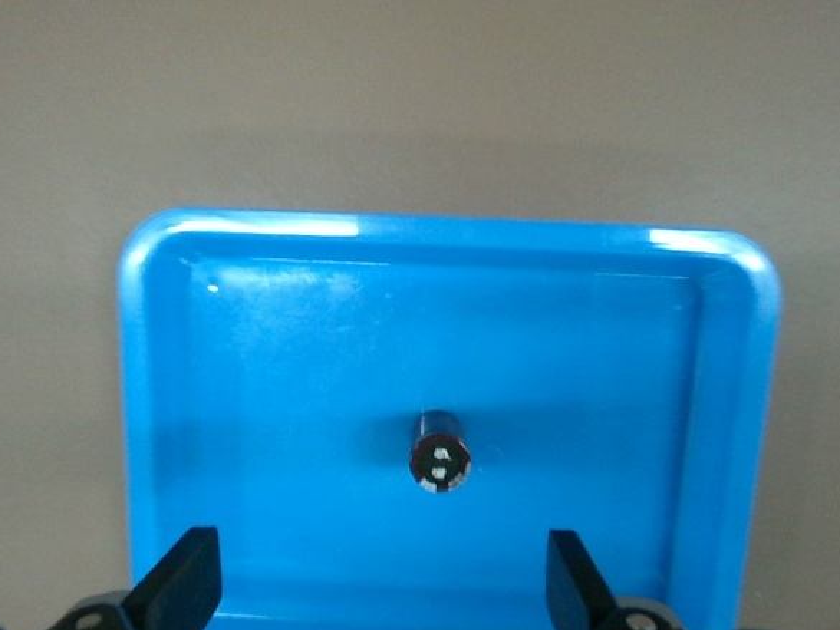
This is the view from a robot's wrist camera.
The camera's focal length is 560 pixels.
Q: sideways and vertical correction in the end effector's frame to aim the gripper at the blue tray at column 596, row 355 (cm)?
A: right by 10.9 centimeters, up by 4.7 centimeters
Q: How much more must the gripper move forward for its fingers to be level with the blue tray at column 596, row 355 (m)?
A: 0.149 meters
